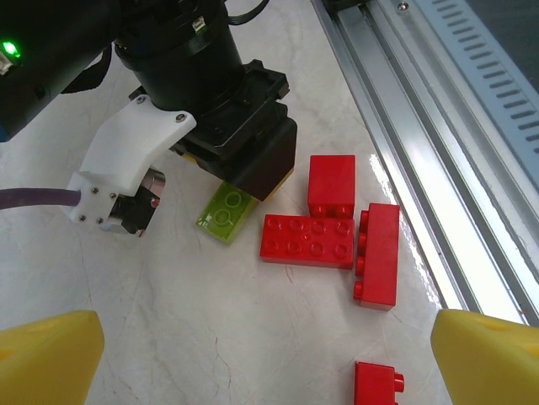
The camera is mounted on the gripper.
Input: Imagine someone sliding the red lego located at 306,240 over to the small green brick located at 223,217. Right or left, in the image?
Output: Left
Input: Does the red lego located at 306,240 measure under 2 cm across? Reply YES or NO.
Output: NO
